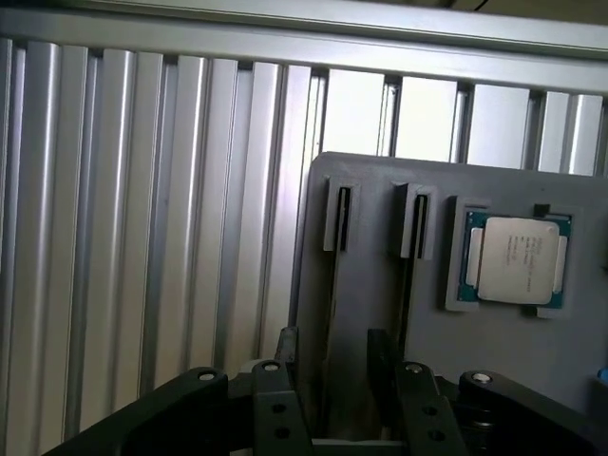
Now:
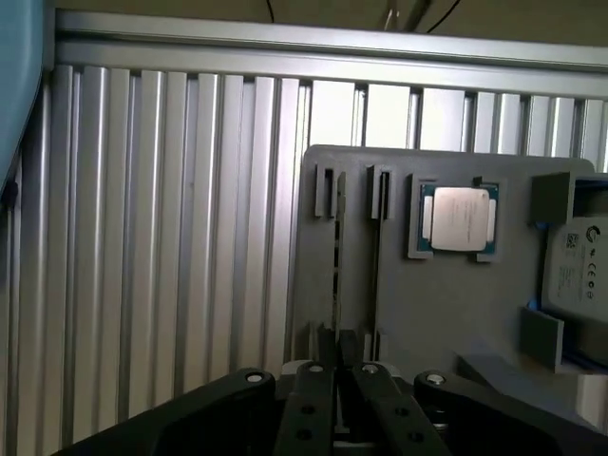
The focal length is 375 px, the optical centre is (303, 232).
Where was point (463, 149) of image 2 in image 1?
[523, 165]
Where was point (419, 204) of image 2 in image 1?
[463, 238]
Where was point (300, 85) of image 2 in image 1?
[312, 75]
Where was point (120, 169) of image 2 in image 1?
[74, 174]
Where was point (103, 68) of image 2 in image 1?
[53, 45]
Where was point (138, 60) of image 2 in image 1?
[100, 36]
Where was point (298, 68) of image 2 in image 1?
[311, 53]
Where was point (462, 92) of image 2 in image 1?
[526, 91]
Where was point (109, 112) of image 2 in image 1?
[63, 100]
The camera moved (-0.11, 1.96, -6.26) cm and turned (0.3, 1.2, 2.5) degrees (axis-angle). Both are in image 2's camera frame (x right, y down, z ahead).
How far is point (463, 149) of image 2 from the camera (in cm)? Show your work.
Match in image 1: (523, 165)
Lens distortion: small
Without the rotation = (523, 165) rotated by (-0.3, -1.2, -2.5) degrees = (509, 159)
Parallax in x = 509 - 463 = 46 px
Pixels from centre = 509 - 303 = 206 px
Depth = (focal length * move right - pixels from centre * move ahead) / parallax = (375 * (-0.11) - 206 * (-6.26)) / 46 = (-41.25 - (-1289.56)) / 46 = 1248.31 / 46 = 27.1 cm
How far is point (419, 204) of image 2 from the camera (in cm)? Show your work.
Match in image 1: (463, 238)
Lens distortion: small
Without the rotation = (463, 238) rotated by (-0.3, -1.2, -2.5) degrees = (454, 233)
Parallax in x = 454 - 419 = 35 px
Pixels from centre = 454 - 303 = 151 px
Depth = (focal length * move right - pixels from centre * move ahead) / parallax = (375 * (-0.11) - 151 * (-6.26)) / 35 = (-41.25 - (-945.26)) / 35 = 904.01 / 35 = 25.8 cm
